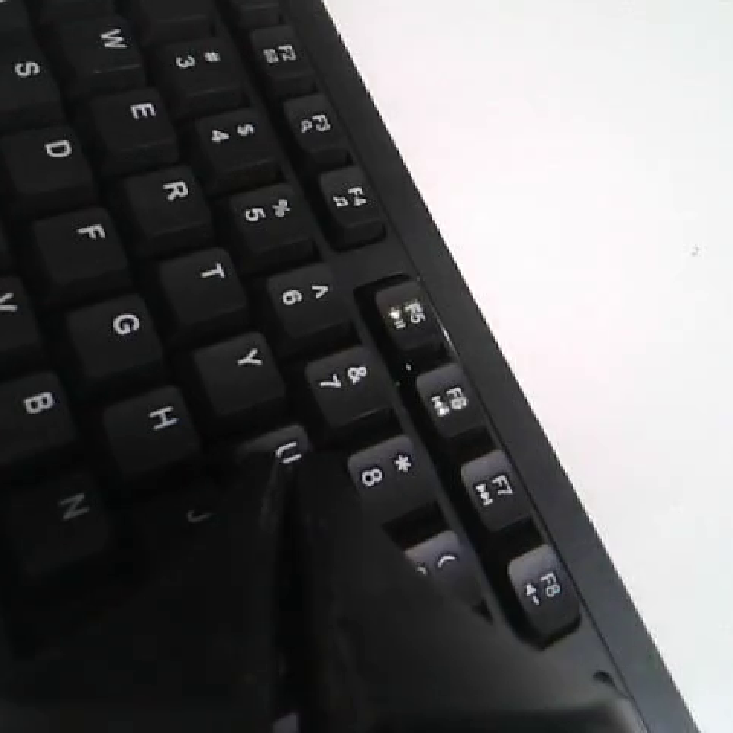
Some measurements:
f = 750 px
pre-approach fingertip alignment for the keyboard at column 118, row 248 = left 3.2 centimeters; up 3.9 centimeters
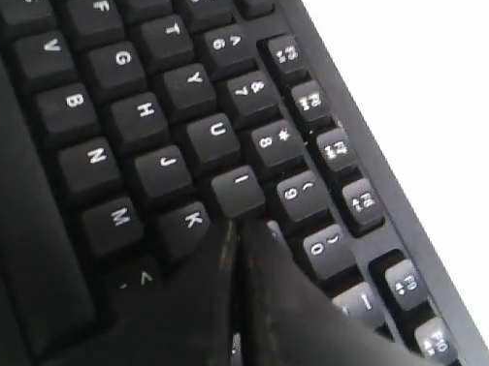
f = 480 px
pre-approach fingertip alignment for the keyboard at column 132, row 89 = left 3.3 centimeters; up 3.7 centimeters
